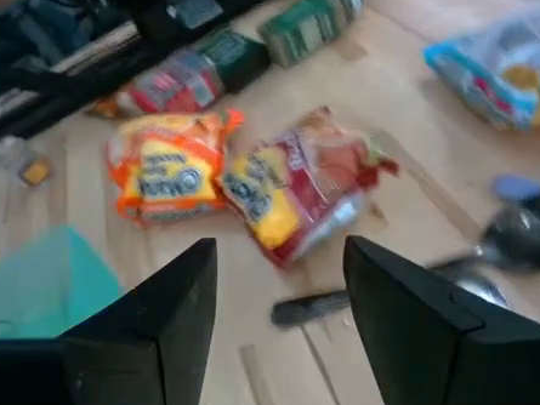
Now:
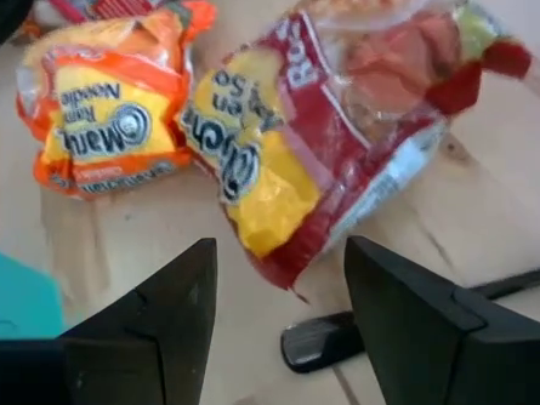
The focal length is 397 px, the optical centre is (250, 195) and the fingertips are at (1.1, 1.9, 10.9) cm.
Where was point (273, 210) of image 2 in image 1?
[276, 227]
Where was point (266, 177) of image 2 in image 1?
[274, 211]
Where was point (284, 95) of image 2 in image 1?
[286, 172]
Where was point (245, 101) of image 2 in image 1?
[265, 173]
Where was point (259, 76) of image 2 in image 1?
[273, 161]
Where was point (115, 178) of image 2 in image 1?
[172, 212]
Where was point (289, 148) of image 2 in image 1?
[287, 198]
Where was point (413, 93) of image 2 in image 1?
[349, 178]
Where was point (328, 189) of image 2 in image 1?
[304, 220]
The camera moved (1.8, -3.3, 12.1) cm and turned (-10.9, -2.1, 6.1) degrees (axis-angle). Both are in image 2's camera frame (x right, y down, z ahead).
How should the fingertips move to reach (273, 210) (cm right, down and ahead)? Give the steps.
Same point in image 1: (276, 227)
Lens distortion: small
With the camera's turn undone = (276, 227) rotated by (10.9, 2.1, -6.1) degrees = (290, 148)
Parallax in y = 148 - 210 = -62 px
Pixels from centre = 148 - 195 = -47 px
Depth = (focal length · move down - pixels from centre · move ahead) / parallax = (397 · (-3.3) - (-47) · 12.1) / (-62) = (-1310.1 - (-568.7)) / (-62) = -741.4 / (-62) = 12.0 cm
Right of the camera = (x - centre x) · depth / focal length = (273 - 250) · 12.0 / 397 = 0.7 cm
Down from the camera = (y - centre y) · depth / focal length = (210 - 195) · 12.0 / 397 = 0.5 cm
From the fingertips = (right, down, depth) - fingertips = (0.7, 0.5, 12.0) - (1.1, 1.9, 10.9) = (-0.4, -1.4, 1.1) cm
Is that point where the fingertips would close? no
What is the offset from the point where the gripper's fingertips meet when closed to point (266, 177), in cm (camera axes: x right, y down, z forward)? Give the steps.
Same point in image 1: (274, 211)
Lens distortion: too large to triangulate
Estimated depth ≈ 12.1 cm
Right of the camera = (x - centre x) · depth / focal length = (266 - 250) · 12.1 / 397 = 0.5 cm
Down from the camera = (y - centre y) · depth / focal length = (177 - 195) · 12.1 / 397 = -0.5 cm
From the fingertips = (right, down, depth) - fingertips = (0.5, -0.5, 12.1) - (1.1, 1.9, 10.9) = (-0.6, -2.4, 1.2) cm
Is that point where the fingertips would close? no
